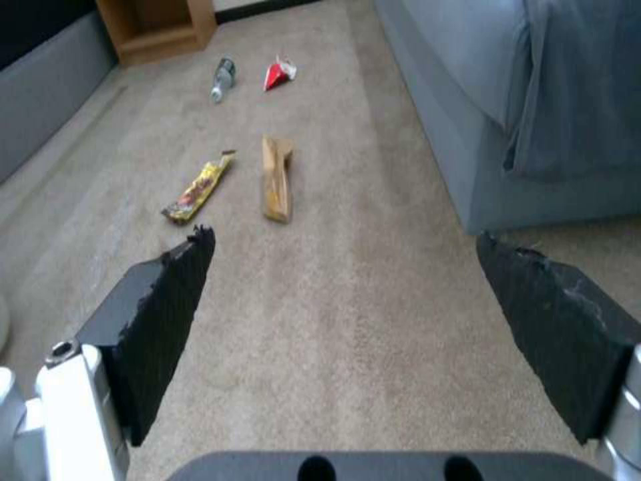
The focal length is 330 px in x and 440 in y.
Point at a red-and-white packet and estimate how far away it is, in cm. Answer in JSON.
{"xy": [281, 72], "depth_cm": 110.2}
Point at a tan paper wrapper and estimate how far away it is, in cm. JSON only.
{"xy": [277, 151], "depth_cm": 72.9}
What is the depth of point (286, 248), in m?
0.621
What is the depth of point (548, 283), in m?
0.089
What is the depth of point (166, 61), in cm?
149.4
